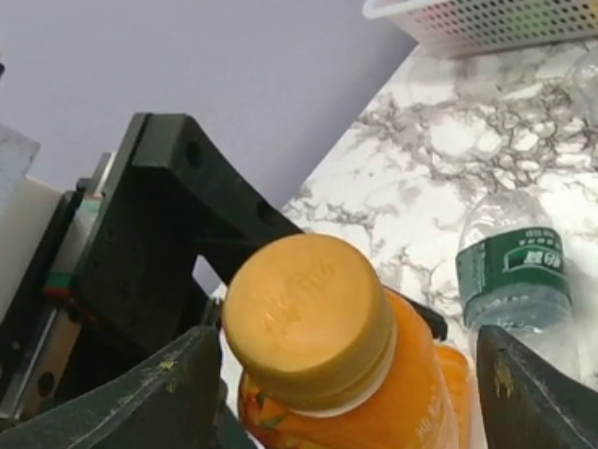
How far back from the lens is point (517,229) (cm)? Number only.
43.2

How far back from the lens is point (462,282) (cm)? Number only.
43.3

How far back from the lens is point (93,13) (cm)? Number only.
69.4

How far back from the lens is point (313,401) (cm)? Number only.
15.1

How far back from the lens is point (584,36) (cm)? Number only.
58.1

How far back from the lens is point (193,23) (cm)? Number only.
73.8

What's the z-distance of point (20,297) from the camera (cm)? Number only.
16.4

